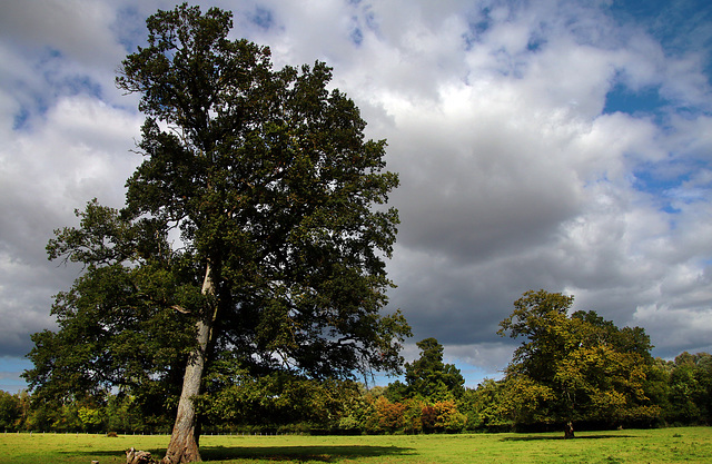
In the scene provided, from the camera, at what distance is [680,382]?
75375 millimetres

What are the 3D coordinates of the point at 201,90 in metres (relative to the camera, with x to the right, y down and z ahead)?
(-8.28, -7.60, 22.88)

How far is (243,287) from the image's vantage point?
20312 millimetres

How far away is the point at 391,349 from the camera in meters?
22.1

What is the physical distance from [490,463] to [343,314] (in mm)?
9973

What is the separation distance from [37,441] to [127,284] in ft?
130

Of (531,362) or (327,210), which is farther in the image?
(531,362)

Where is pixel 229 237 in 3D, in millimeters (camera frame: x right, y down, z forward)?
(-5597, 247, 18859)

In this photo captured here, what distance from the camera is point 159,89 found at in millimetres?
22359

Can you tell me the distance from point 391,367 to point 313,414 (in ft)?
16.5

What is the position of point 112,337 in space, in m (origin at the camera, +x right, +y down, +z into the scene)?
(-11.27, 4.90, 19.73)

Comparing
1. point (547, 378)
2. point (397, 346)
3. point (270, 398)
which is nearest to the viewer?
point (270, 398)

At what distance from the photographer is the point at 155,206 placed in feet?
73.3

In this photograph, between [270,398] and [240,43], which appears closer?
[270,398]

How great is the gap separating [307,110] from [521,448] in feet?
89.3

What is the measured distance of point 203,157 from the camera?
21125 millimetres

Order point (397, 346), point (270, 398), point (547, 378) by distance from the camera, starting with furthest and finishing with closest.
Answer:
point (547, 378), point (397, 346), point (270, 398)

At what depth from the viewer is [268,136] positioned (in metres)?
20.7

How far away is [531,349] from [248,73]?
36.7m

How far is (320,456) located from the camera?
2317 cm

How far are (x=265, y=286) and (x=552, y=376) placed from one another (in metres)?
32.4

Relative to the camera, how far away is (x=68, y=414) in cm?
7094

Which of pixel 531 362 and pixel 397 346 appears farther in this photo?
pixel 531 362
